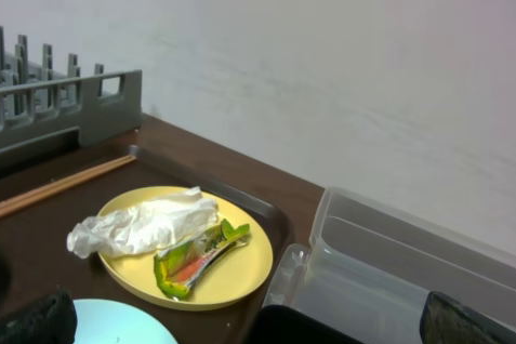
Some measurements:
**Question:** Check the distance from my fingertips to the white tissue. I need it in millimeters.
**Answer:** 290

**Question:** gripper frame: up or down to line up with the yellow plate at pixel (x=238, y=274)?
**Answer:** down

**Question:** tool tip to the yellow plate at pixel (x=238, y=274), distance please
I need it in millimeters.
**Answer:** 265

